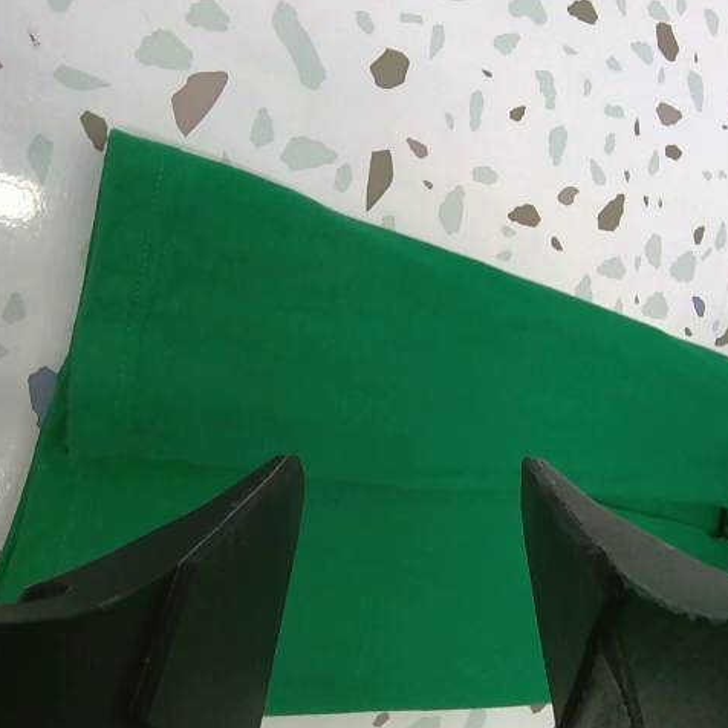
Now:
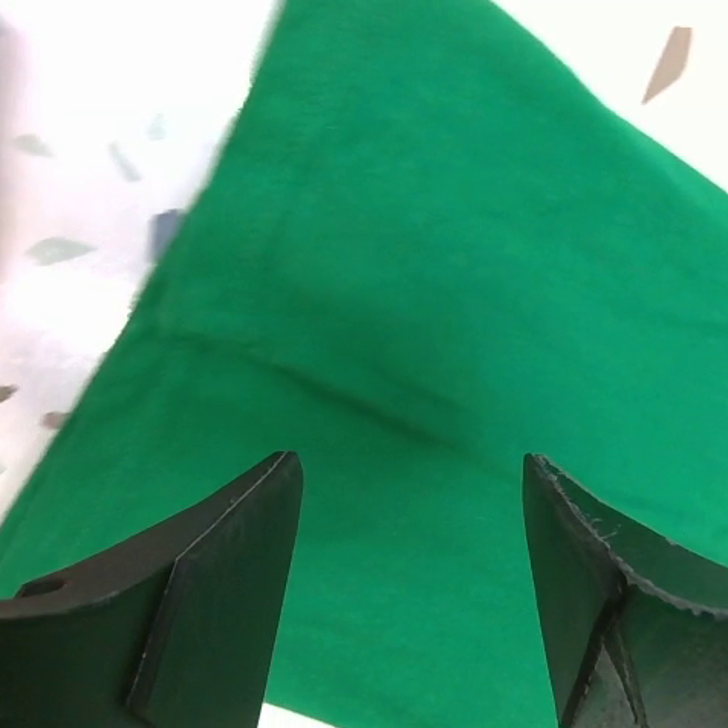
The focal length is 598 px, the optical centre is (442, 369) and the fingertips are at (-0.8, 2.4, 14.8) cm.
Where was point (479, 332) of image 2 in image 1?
[303, 391]
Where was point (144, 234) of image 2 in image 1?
[26, 392]
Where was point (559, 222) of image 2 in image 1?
[336, 301]
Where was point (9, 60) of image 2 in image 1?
out of view
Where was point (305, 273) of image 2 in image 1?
[167, 389]
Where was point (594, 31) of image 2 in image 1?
[320, 171]
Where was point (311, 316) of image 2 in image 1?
[180, 418]
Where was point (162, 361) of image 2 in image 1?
[71, 485]
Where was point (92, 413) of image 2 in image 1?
[23, 540]
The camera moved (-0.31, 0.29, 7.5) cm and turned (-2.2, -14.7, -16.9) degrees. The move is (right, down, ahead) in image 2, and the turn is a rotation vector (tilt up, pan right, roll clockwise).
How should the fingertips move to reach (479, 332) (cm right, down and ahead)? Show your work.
In image 1: (303, 391)
Lens distortion: small
Corrected for the turn = (303, 391) rotated by (2.2, 14.7, 16.9) degrees = (460, 350)
Disparity in x = 460 - 479 = -19 px
Pixels from centre = 460 - 442 = 18 px
Depth = (focal length * move right - pixels from centre * move ahead) / disparity = (598 * (-0.31) - 18 * 7.5) / (-19) = (-185.38 - 135) / (-19) = -320.38 / (-19) = 16.9 cm
Right of the camera = (x - centre x) * depth / focal length = (479 - 442) * 16.9 / 598 = 1.0 cm
Down from the camera = (y - centre y) * depth / focal length = (332 - 369) * 16.9 / 598 = -1.0 cm
From the fingertips = (right, down, depth) - fingertips = (1.0, -1.0, 16.9) - (-0.8, 2.4, 14.8) = (1.8, -3.4, 2.1) cm
Between the fingers? no
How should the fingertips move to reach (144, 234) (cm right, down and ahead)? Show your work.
In image 1: (26, 392)
Lens distortion: small
Corrected for the turn = (26, 392) rotated by (2.2, 14.7, 16.9) degrees = (233, 282)
Disparity in x = 233 - 144 = 89 px
Pixels from centre = 233 - 442 = -209 px
Depth = (focal length * move right - pixels from centre * move ahead) / disparity = (598 * (-0.31) - (-209) * 7.5) / 89 = (-185.38 - (-1567.5)) / 89 = 1382.12 / 89 = 15.5 cm
Right of the camera = (x - centre x) * depth / focal length = (144 - 442) * 15.5 / 598 = -7.7 cm
Down from the camera = (y - centre y) * depth / focal length = (234 - 369) * 15.5 / 598 = -3.5 cm
From the fingertips = (right, down, depth) - fingertips = (-7.7, -3.5, 15.5) - (-0.8, 2.4, 14.8) = (-6.9, -5.9, 0.7) cm
Between the fingers? no
